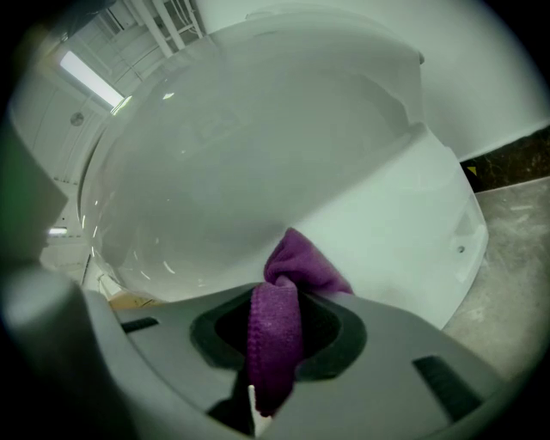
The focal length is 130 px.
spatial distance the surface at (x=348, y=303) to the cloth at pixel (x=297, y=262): 5 cm
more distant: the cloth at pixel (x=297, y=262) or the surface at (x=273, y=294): the cloth at pixel (x=297, y=262)
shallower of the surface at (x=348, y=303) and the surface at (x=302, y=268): the surface at (x=348, y=303)
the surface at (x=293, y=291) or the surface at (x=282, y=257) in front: the surface at (x=293, y=291)
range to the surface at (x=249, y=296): 8 cm
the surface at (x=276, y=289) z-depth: 8 cm
